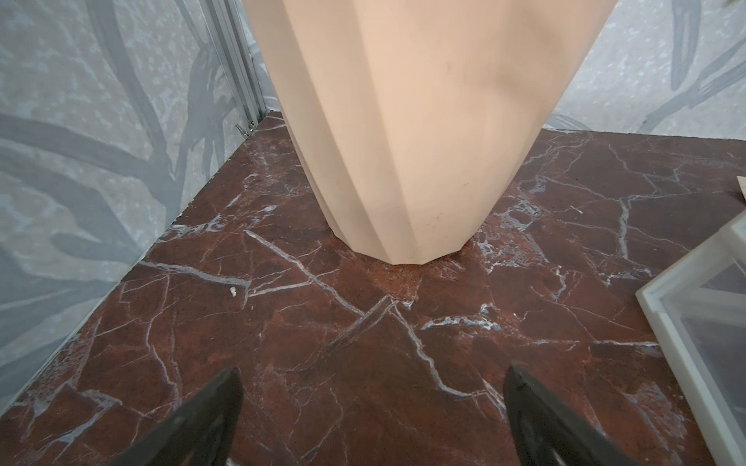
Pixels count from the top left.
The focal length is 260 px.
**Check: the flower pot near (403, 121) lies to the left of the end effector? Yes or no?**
No

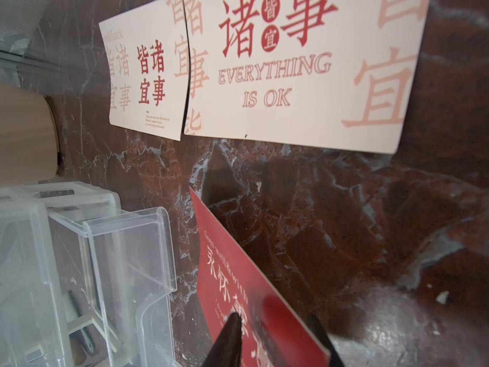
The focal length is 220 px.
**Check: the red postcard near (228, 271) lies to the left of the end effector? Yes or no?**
Yes

